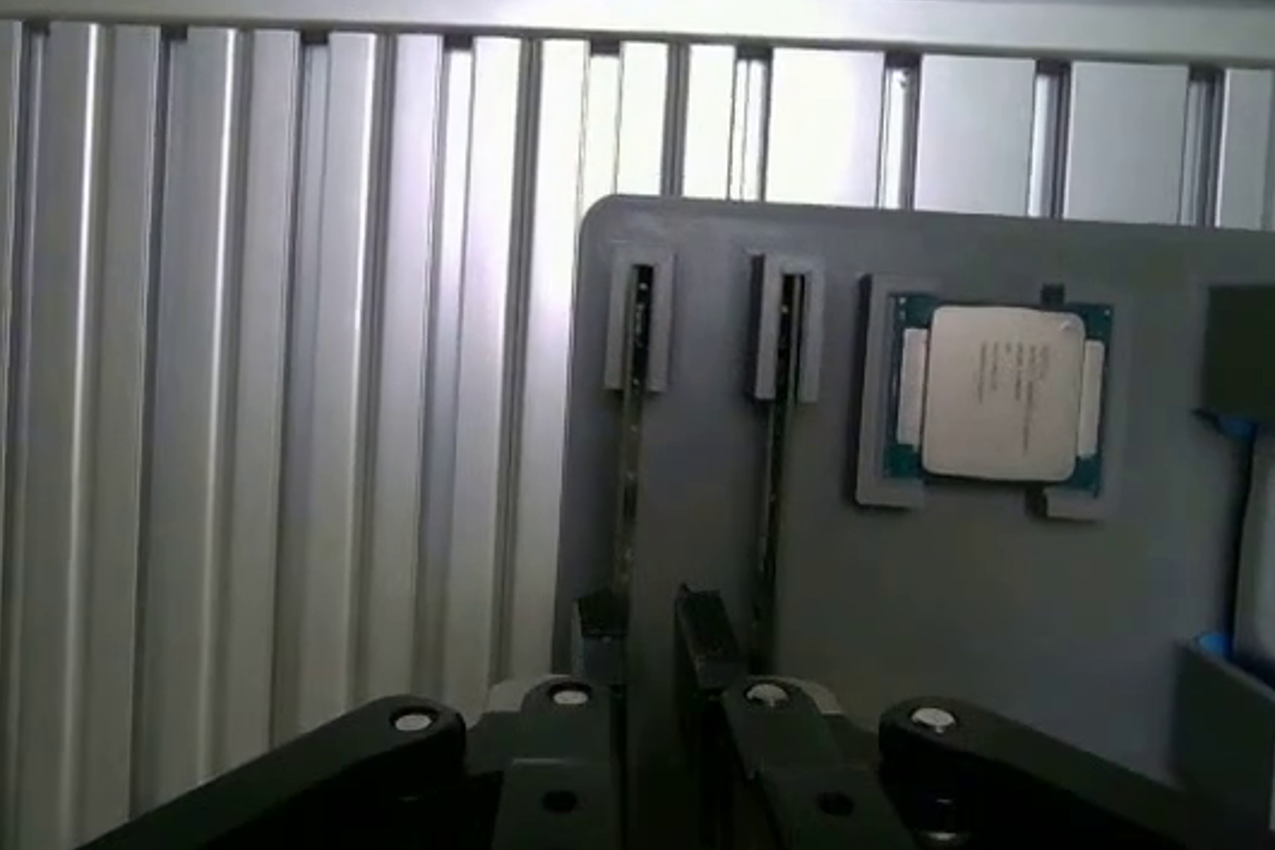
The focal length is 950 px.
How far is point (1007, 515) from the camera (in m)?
0.243
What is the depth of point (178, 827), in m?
0.079
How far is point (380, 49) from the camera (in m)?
0.257
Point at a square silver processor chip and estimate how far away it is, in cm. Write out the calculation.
Position in the image: (1007, 366)
Edge pixels: (998, 480), (1008, 307)
Span in pixels = √((1008 − 998)² + (480 − 307)²) = 173 px
Physical span ≈ 4.2 cm
Distance = focal length × physical span / span in pixels = 950 × 4.2 / 173 = 23.1 cm
